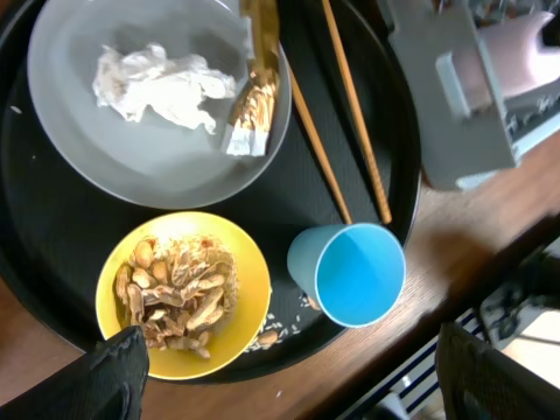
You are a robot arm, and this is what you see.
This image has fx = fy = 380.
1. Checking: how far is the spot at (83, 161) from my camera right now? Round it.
0.27 metres
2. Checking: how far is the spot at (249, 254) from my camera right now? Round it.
0.30 metres
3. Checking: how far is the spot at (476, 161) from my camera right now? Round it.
0.34 metres
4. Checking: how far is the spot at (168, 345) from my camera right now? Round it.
0.29 metres
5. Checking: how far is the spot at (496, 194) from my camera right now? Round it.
0.44 metres
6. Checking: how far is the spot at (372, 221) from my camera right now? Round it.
0.38 metres
